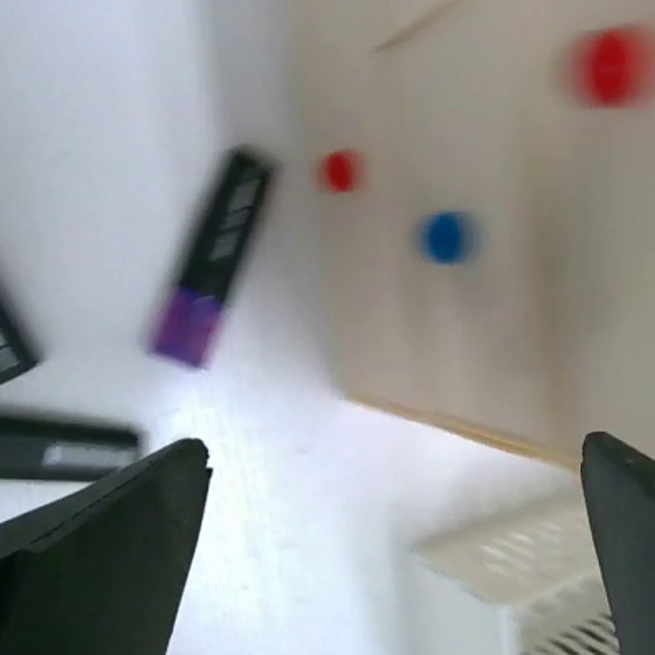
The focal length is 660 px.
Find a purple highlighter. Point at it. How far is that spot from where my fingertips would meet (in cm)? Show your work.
Where the fingertips would meet: pixel (393, 450), depth ≈ 14.9 cm
Purple highlighter: pixel (227, 224), depth ≈ 29.4 cm
Ahead = object depth - fingertip depth = 29.4 - 14.9 = 14.5 cm
Right of the fingertips ≈ -8.0 cm
Down from the fingertips ≈ -8.3 cm
Straight-line distance = sqrt(ahead^2 + right^2 + down^2) = sqrt(14.5^2 + (-8.0)^2 + (-8.3)^2) = 18.5 cm
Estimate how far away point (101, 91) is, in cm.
27.5
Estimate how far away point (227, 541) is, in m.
0.32
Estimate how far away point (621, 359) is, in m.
0.18
